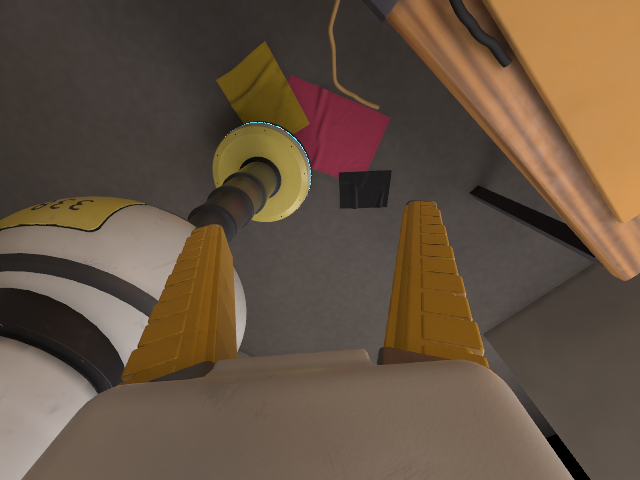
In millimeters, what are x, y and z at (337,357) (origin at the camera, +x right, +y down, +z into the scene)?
(4, 27, 55)

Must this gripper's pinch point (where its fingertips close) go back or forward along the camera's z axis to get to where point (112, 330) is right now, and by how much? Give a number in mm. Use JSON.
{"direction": "forward", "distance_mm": 65}

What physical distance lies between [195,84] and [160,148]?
1.295ft

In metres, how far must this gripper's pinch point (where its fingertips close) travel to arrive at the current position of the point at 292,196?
1.010

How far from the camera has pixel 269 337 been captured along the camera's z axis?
1979 millimetres

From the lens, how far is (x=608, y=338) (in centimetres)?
138.1

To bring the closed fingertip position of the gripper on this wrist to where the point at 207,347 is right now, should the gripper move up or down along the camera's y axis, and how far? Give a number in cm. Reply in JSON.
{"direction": "down", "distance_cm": 3.9}

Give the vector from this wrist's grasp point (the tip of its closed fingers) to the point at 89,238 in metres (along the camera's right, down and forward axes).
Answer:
(-0.228, 0.005, 0.072)

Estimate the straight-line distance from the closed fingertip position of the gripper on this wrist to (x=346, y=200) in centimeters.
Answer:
129.6

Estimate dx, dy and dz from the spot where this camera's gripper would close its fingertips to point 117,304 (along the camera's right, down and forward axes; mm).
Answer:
(-194, 70, 66)

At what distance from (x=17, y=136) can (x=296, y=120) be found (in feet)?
4.938

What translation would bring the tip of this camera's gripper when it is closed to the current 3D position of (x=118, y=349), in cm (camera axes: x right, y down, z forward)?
(-19.6, 11.6, 6.9)

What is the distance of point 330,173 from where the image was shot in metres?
1.359

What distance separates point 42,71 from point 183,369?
189.5cm

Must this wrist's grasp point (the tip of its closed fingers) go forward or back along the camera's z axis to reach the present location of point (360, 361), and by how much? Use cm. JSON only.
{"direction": "back", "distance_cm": 11.6}

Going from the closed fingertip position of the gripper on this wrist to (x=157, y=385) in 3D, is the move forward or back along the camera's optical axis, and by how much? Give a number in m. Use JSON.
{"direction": "back", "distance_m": 0.119}

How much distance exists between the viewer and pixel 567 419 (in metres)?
1.334

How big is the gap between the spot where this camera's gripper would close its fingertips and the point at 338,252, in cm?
144.3

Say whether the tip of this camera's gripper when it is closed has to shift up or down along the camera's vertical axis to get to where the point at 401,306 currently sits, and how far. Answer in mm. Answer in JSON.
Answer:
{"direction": "down", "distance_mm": 28}

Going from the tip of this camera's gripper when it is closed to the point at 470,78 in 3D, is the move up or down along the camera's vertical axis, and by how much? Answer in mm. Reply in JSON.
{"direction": "up", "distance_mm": 334}
